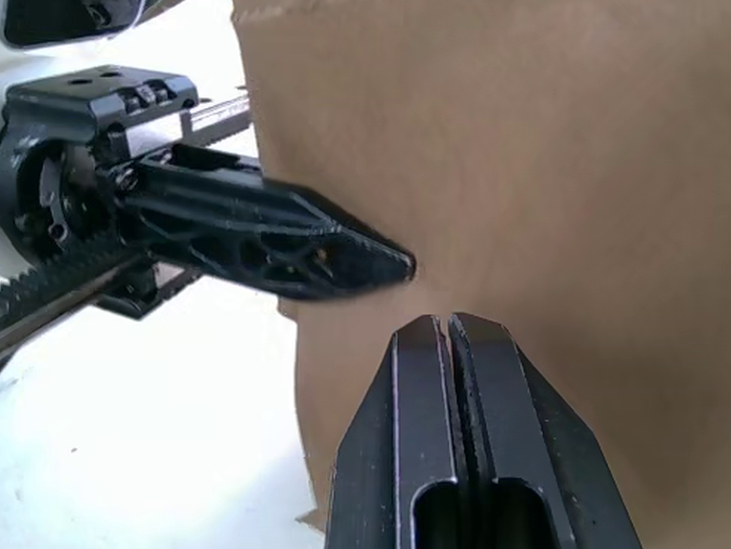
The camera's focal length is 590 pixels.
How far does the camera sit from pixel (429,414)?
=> The camera is 6.8 centimetres from pixel (429,414).
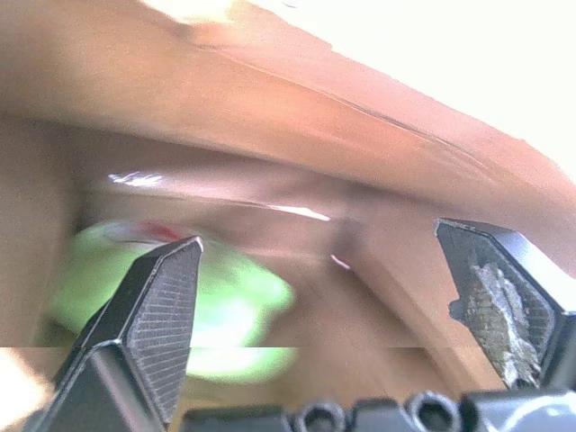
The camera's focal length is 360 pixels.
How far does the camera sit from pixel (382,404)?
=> The camera is 6.2 centimetres from pixel (382,404).
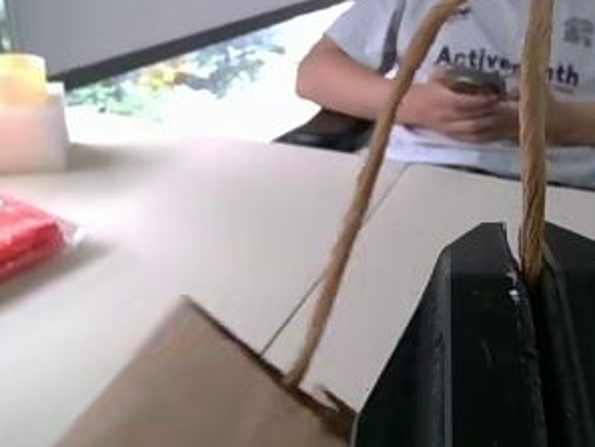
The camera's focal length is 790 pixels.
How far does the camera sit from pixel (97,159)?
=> The camera is 76.4 centimetres from pixel (97,159).
